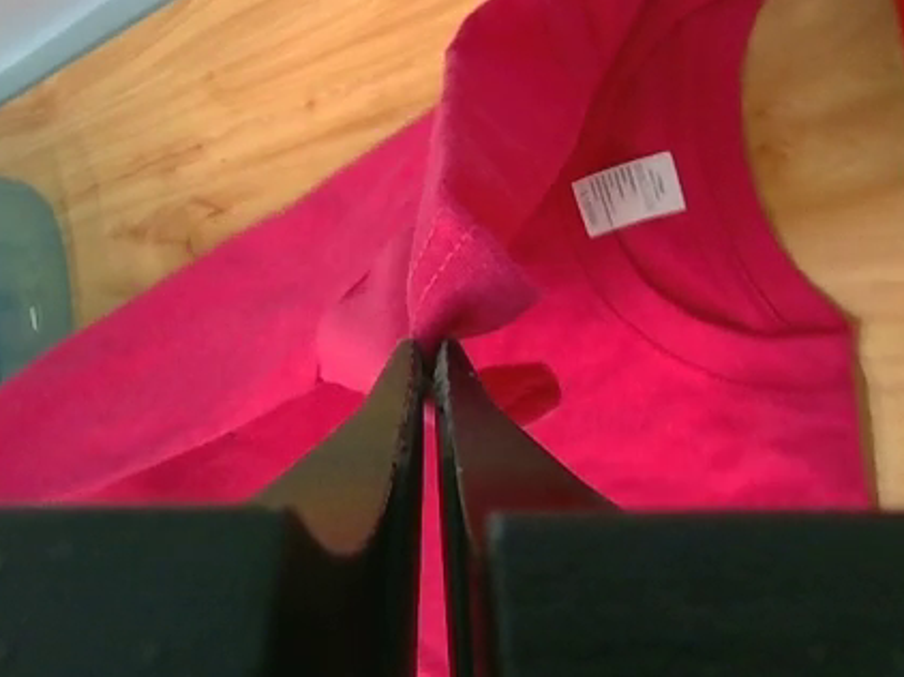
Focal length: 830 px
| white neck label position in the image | (630, 193) |
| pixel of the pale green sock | no pale green sock in view |
